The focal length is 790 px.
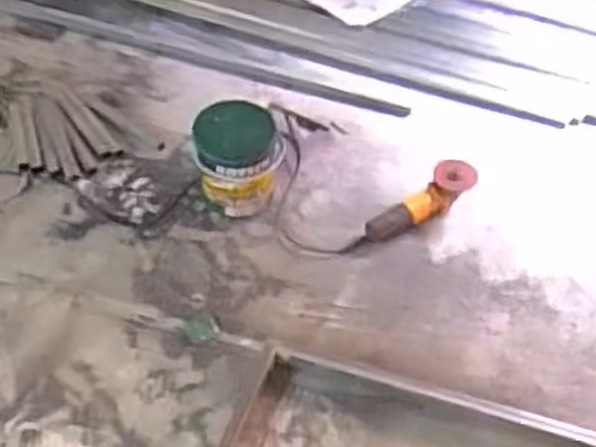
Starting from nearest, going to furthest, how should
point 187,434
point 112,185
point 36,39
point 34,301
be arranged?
point 187,434 < point 34,301 < point 112,185 < point 36,39

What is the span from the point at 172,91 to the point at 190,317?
63.8 centimetres

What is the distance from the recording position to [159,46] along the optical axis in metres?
2.036

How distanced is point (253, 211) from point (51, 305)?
17.18 inches

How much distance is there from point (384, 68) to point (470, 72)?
21.4 centimetres

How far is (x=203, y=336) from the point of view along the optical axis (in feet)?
5.076

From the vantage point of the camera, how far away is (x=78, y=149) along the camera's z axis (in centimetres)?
181.2

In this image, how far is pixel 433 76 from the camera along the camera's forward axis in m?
1.968

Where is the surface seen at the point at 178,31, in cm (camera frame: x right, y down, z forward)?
(-29.5, -48.0, 208.1)

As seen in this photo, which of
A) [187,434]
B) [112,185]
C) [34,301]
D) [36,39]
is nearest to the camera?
[187,434]

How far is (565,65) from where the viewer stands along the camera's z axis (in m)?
1.963

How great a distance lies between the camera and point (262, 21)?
209.4 cm

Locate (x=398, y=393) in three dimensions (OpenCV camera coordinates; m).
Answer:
(0.189, 0.320, 1.471)

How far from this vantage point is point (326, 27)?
204.2 cm

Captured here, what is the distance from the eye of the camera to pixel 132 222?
1.721m

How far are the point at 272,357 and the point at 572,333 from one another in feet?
1.967

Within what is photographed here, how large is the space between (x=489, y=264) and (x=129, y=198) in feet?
2.553

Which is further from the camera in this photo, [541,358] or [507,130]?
[507,130]

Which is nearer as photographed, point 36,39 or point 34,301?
point 34,301

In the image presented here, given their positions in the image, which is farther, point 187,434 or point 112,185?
point 112,185

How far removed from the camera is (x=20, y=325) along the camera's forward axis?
1.561 m

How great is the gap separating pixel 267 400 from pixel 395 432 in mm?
244

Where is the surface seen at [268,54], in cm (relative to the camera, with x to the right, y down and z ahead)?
(-7.0, -42.1, 204.5)
